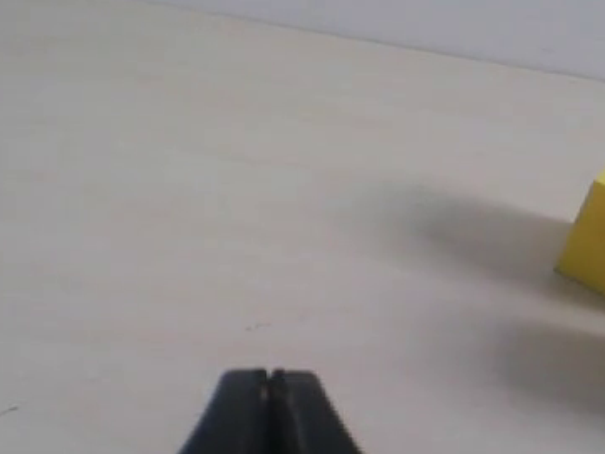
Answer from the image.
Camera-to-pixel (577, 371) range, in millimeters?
396 mm

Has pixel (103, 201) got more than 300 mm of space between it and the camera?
Yes

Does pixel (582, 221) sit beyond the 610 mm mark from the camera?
No

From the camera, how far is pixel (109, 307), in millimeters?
376 mm

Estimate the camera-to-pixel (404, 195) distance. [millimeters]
493 mm

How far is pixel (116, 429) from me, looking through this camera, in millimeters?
323 mm

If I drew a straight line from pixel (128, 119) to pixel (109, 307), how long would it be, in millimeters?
169 mm

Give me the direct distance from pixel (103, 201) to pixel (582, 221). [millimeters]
252 mm

